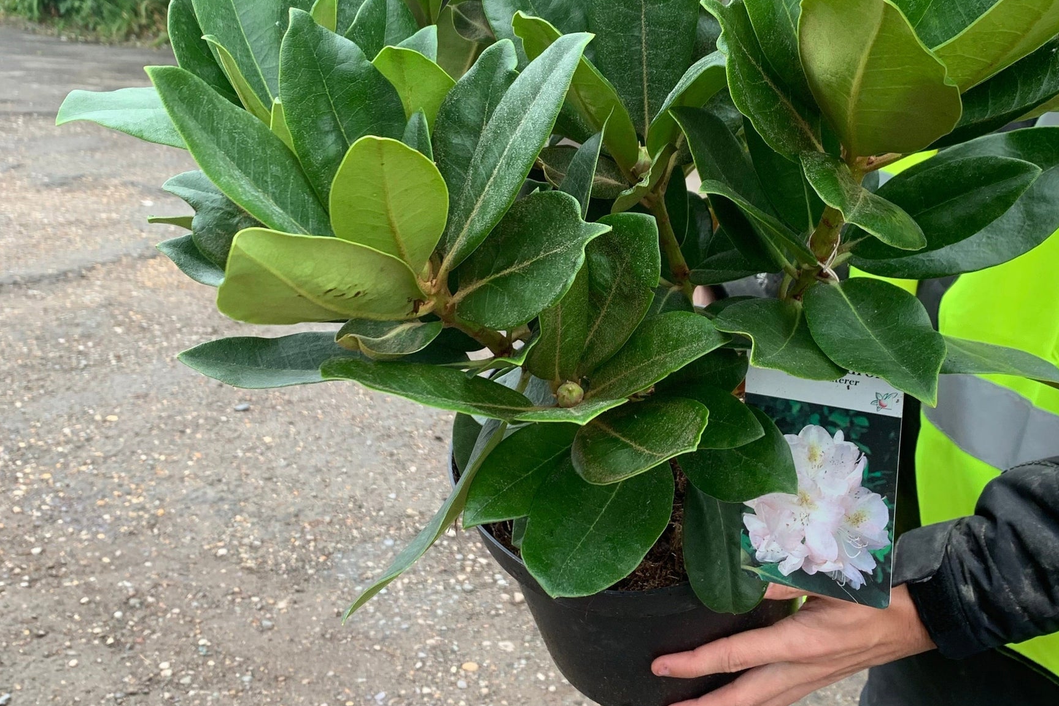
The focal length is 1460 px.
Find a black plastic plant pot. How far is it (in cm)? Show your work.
Pixel: (629, 635)
Endpoints: (533, 618), (786, 616)
Size in pixels = √((786 - 533)² + (618 - 616)²) = 253 px
Actual size ≈ 17.5 cm
Depth = focal length · actual size / size in pixels = 1460 · 17.5 / 253 = 101.0 cm
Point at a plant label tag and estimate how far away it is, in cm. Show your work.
Pixel: (828, 487)
Endpoints: (826, 595), (833, 381)
Size in pixels = √((833 - 826)² + (595 - 381)²) = 214 px
Actual size ≈ 12.2 cm
Depth = focal length · actual size / size in pixels = 1460 · 12.2 / 214 = 83.2 cm
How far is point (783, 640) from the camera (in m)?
1.021
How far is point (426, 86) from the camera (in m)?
0.750
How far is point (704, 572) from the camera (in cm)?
91.0
